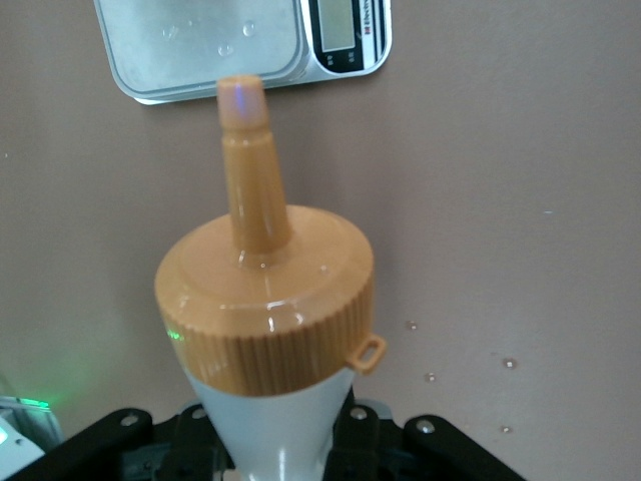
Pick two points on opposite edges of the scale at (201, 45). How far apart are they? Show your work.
Physical size ≈ 20.0 cm
Opposite edges: (106, 52), (389, 52)
Size in the image = 389 - 106 = 283 px
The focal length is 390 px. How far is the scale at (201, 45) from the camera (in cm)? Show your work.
Distance = focal length * physical size / size in the image = 390 * 20.0 / 283 = 27.6 cm
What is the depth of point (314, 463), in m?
0.107
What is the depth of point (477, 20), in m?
0.251
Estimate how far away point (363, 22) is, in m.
0.249
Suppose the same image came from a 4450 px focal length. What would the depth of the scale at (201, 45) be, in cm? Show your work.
Distance = focal length * physical size / size in the image = 4450 * 20.0 / 283 = 314.5 cm
